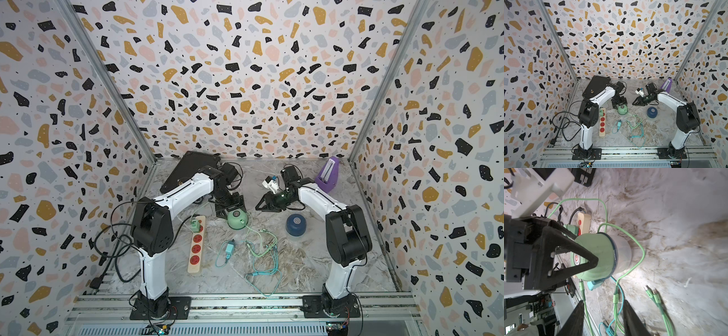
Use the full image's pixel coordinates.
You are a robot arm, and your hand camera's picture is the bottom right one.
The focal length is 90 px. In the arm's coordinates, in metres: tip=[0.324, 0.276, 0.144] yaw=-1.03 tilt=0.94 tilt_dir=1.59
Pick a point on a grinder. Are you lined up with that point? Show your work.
Grinder: pixel (601, 255)
Where the gripper would land if lowered straight down: (655, 278)
Gap right in the picture ≈ -0.047 m
Gap up in the picture ≈ 0.041 m
Picture right, in the arm's axes = (cos(yaw), sin(yaw)) = (cos(-1.03), sin(-1.03)) = (0.515, -0.857)
Picture up, in the arm's axes = (-sin(yaw), cos(yaw)) = (0.857, 0.515)
Move = gap right × picture right + gap up × picture up = -0.047 × (0.515, -0.857) + 0.041 × (0.857, 0.515) = (0.011, 0.061) m
Target = tip + move = (0.324, 0.276) + (0.011, 0.061) = (0.335, 0.337) m
Length of the move = √(0.011² + 0.061²) = 0.062 m
Lined up (within 0.02 m)? 0.062 ≥ 0.02, so no
